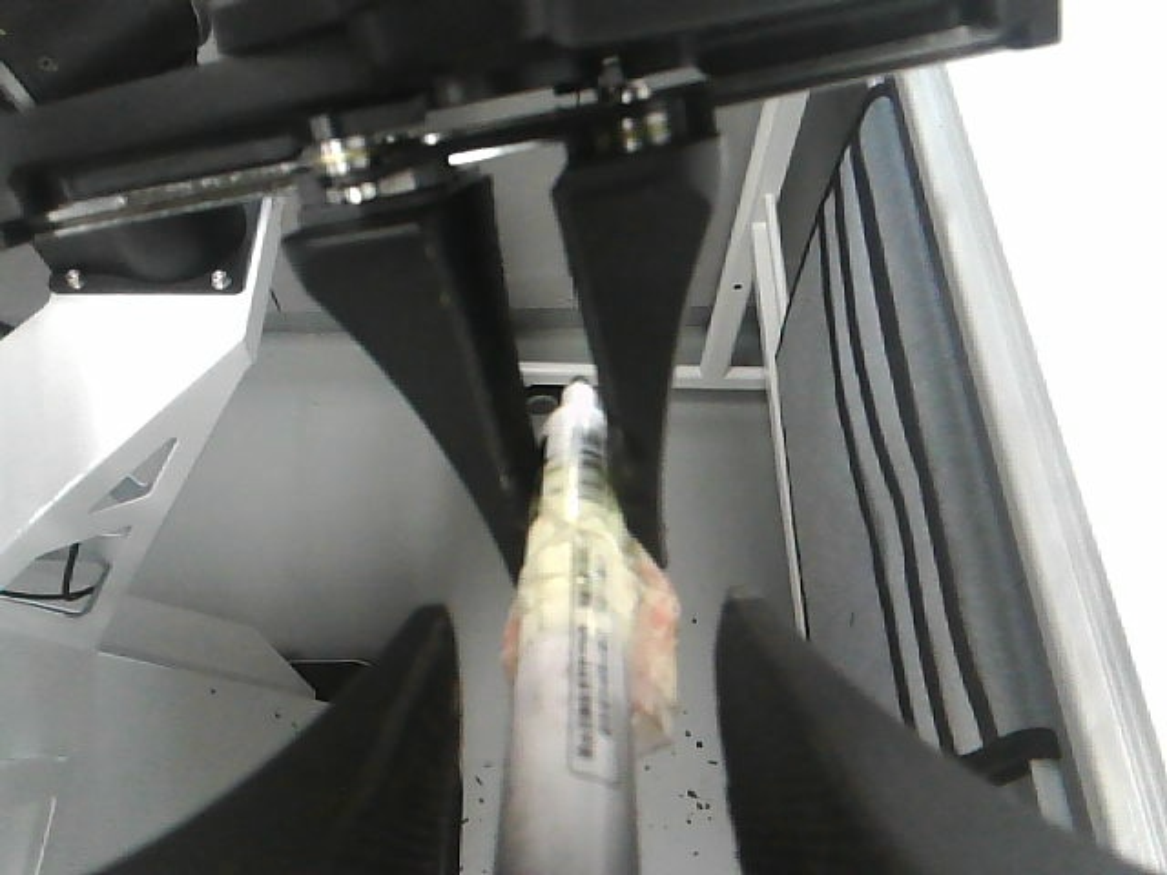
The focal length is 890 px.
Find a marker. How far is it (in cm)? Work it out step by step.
Position in the image: (584, 622)
Edges: (509, 627), (633, 628)
Size in pixels = sqrt((633 - 509)**2 + (628 - 627)**2) = 124 px
True size ~ 1.6 cm
Depth = focal length * true size / size in pixels = 890 * 1.6 / 124 = 11.5 cm
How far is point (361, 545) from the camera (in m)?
1.17
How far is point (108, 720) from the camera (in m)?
0.54
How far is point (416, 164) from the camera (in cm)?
11.9
